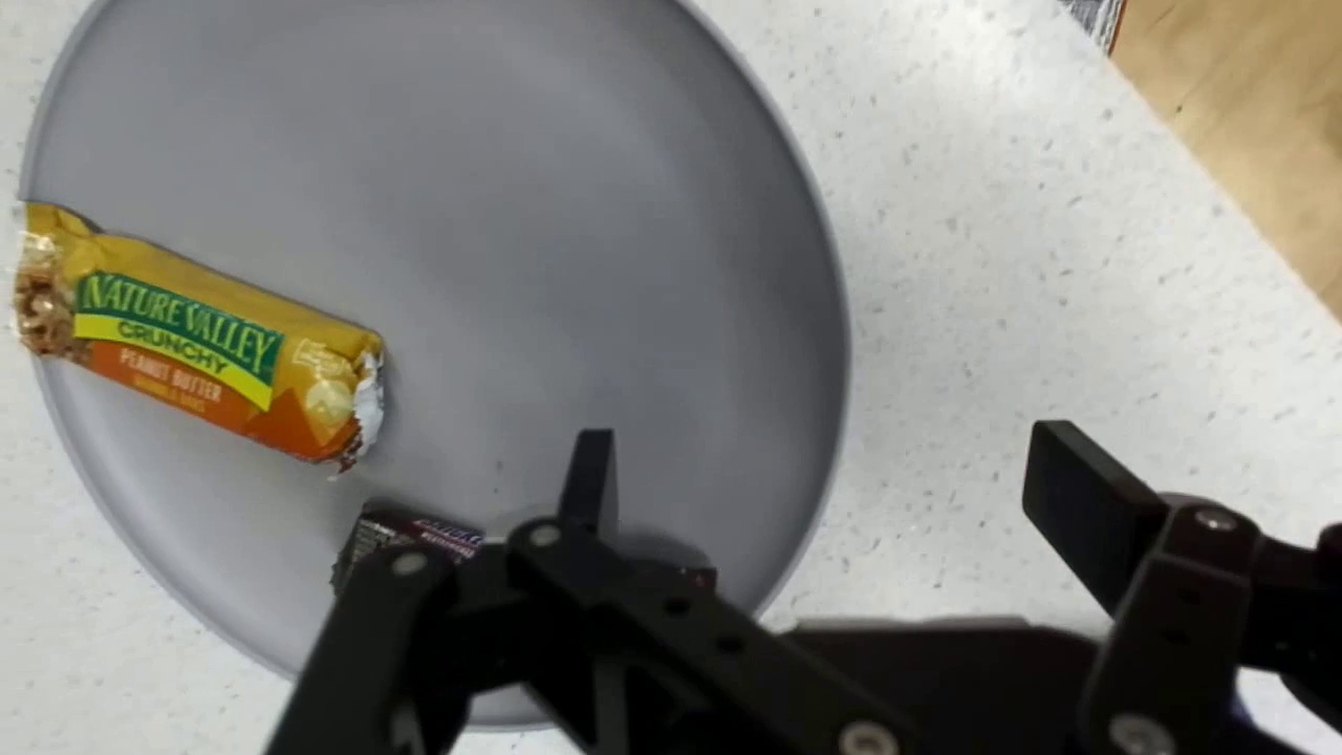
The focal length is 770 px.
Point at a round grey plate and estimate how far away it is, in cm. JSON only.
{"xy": [471, 210], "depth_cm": 22.9}
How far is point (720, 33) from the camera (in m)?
0.197
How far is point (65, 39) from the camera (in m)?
0.239
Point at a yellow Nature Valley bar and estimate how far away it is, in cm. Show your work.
Pixel: (194, 337)
Edge pixels: (17, 268), (383, 414)
Size in the image = sqrt((383 - 17)^2 + (414 - 268)^2) = 394 px
Actual size: about 12.1 cm
Depth = focal length * actual size / size in the image = 770 * 12.1 / 394 = 23.6 cm
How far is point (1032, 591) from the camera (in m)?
0.236
